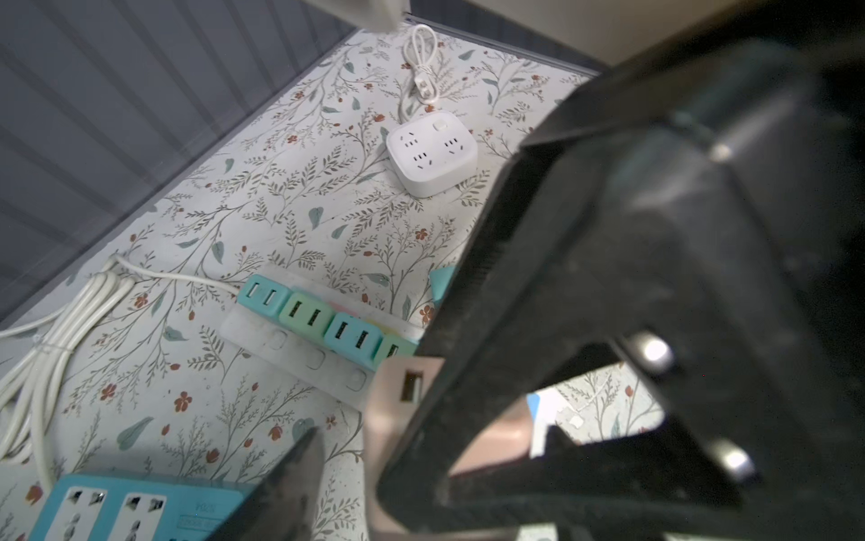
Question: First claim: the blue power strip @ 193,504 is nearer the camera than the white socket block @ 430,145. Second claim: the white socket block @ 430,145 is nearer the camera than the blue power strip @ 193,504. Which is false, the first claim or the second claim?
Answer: the second claim

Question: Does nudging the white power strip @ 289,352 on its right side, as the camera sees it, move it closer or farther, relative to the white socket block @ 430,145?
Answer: farther

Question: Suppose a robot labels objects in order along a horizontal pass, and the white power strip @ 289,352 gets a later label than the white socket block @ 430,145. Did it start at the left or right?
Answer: right

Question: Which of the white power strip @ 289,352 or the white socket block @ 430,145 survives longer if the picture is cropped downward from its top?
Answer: the white power strip

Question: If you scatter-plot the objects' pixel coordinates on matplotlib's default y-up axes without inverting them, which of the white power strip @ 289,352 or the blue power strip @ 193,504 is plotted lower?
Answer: the white power strip

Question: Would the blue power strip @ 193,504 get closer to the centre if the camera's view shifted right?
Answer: no

